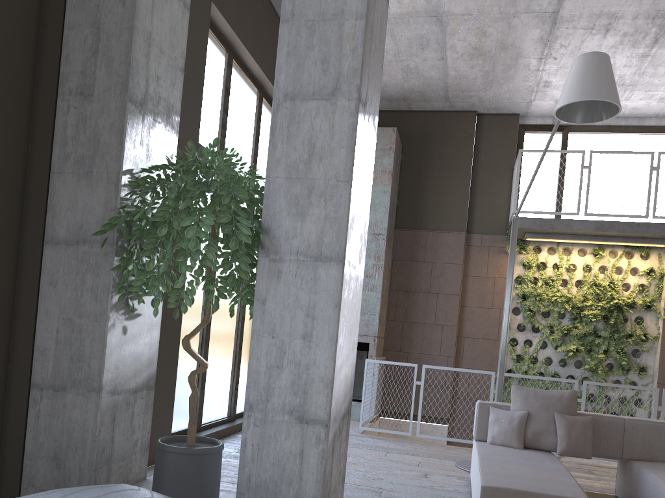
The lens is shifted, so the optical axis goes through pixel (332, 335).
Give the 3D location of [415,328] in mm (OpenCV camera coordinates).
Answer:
(1359, -103, 9346)

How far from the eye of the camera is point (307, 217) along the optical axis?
255 cm

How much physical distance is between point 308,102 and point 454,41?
5593 millimetres

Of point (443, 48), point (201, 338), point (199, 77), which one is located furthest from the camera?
point (443, 48)

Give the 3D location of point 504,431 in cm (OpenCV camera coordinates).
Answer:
(150, 84, 494)

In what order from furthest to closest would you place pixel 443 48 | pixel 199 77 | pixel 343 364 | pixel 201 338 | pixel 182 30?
pixel 443 48, pixel 201 338, pixel 199 77, pixel 182 30, pixel 343 364

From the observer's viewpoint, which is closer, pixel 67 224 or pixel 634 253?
pixel 67 224

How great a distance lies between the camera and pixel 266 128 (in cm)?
747

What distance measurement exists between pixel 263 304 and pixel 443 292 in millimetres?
7014

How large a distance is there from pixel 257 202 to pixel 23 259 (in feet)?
4.03

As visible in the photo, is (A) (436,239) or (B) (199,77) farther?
(A) (436,239)

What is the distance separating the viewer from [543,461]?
14.5 ft

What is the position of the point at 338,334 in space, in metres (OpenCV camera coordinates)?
(0.03, 0.00, 2.52)

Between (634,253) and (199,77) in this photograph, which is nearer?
(199,77)

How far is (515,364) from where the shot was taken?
921cm

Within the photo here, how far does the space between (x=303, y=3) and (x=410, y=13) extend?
4808 millimetres

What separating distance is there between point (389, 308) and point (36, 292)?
702 centimetres

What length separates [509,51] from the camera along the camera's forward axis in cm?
732

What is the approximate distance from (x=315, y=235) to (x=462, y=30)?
5.72 metres

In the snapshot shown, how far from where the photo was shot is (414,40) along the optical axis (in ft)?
23.8

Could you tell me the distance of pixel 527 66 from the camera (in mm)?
7660

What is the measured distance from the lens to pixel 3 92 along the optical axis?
270 centimetres

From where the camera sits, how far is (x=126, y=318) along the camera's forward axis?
2.91m
